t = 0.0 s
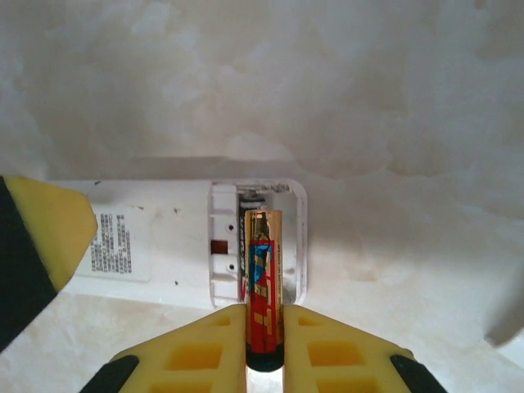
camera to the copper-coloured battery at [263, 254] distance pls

Around 8 cm

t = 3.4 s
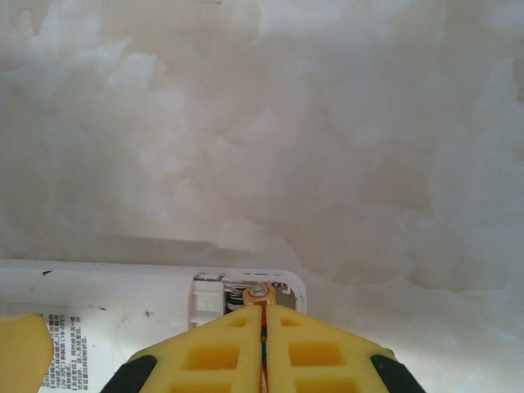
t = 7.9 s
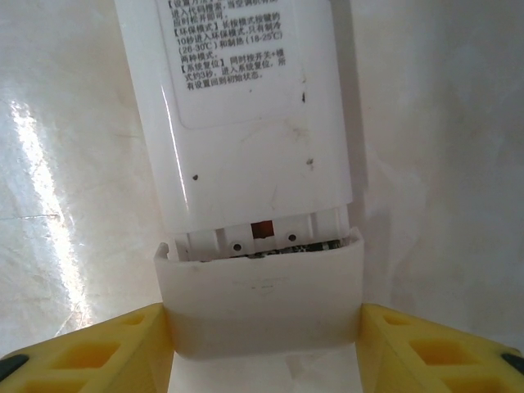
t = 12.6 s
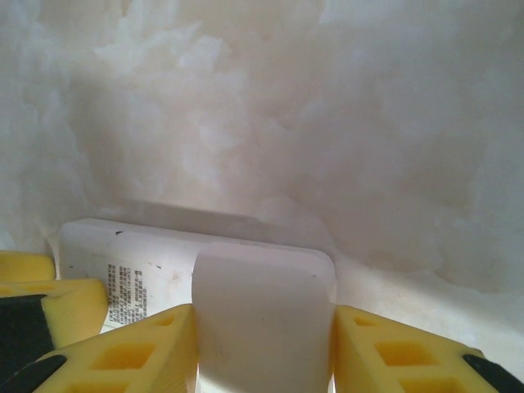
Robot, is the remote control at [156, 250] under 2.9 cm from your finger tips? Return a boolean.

False

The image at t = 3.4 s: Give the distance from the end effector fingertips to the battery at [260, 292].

Around 1 cm

